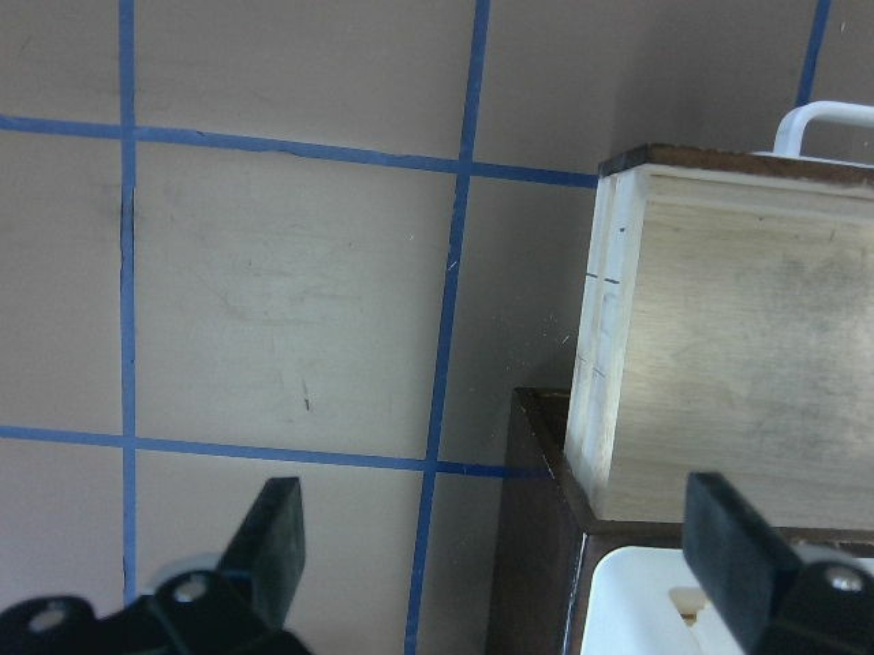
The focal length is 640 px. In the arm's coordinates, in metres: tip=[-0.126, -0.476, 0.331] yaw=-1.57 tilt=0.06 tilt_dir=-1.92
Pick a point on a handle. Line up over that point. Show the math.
Handle: pixel (826, 109)
Spot straight below the gripper: (446, 278)
Gap right in the image ≈ 0.188 m
Gap up in the image ≈ 0.103 m
Image right, in the arm's axes = (cos(yaw), sin(yaw)) = (cos(-1.57), sin(-1.57)) = (0.001, -1.000)
Image up, in the arm's axes = (-sin(yaw), cos(yaw)) = (1.000, 0.001)
Move = gap right × image right + gap up × image up = 0.188 × (0.001, -1.000) + 0.103 × (1.000, 0.001) = (0.103, -0.188) m
Target = tip + move = (-0.126, -0.476) + (0.103, -0.188) = (-0.023, -0.664) m
Length of the move = √(0.103² + (-0.188)²) = 0.214 m
Already lined up (within 0.02 m)? 0.214 ≥ 0.02, so no
